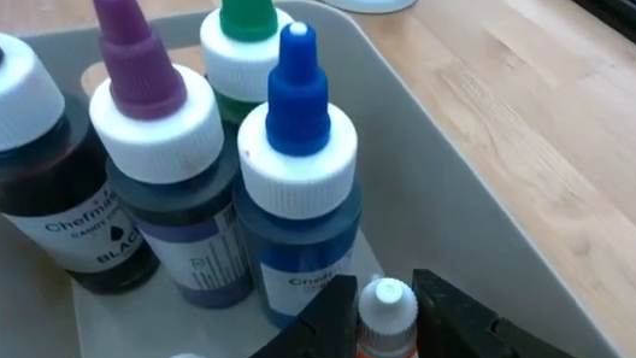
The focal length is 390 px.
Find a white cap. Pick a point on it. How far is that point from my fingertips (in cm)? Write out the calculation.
Where the fingertips would meet: at (384, 283), depth ≈ 10.9 cm
White cap: at (11, 100), depth ≈ 8.9 cm
Forward = object depth - fingertip depth = 8.9 - 10.9 = -2.0 cm
Right of the fingertips ≈ -8.7 cm
Down from the fingertips ≈ -4.5 cm
Total distance = sqrt(forward^2 + right^2 + down^2) = sqrt((-2.0)^2 + (-8.7)^2 + (-4.5)^2) = 10.0 cm
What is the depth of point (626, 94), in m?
0.28
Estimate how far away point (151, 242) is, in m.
0.12
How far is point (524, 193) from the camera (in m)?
0.22
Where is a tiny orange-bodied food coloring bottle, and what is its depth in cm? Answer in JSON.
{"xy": [386, 350], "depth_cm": 9.4}
